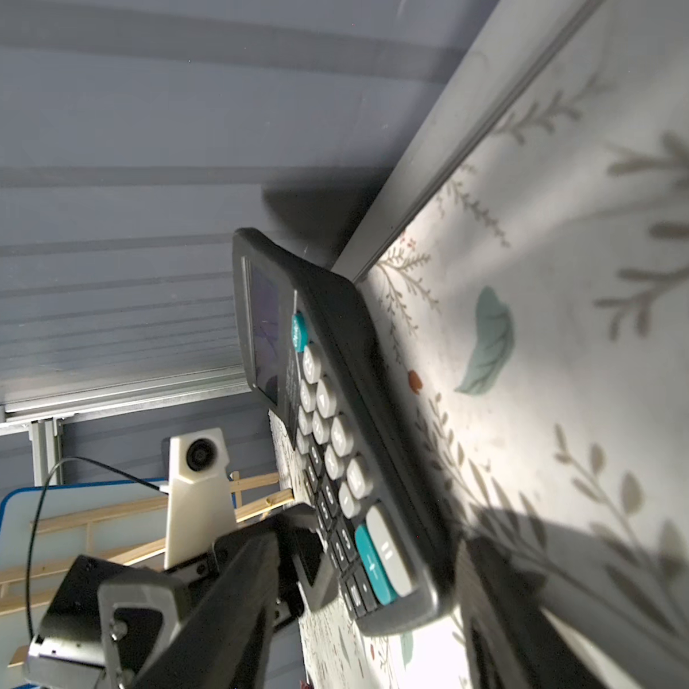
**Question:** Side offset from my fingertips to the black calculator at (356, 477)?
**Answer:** About 0.5 cm left.

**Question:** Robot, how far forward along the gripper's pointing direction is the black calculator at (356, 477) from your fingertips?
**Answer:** About 1.9 cm.

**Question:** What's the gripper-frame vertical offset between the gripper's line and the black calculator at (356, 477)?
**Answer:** Moving 0.6 cm up aligns it.

